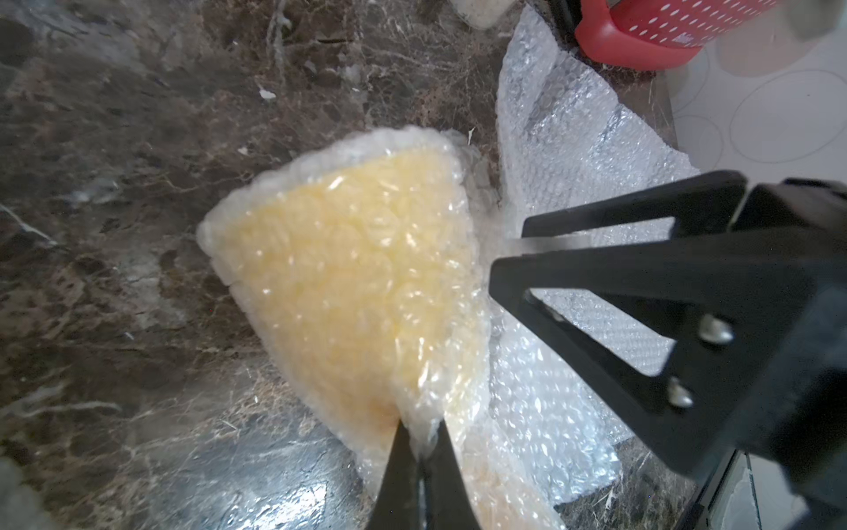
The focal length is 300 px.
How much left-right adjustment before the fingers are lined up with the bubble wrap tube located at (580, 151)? Right by 0.143 m
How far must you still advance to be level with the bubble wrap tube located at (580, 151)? 0.215 m
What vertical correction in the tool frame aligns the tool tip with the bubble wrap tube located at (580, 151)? Up by 0.053 m
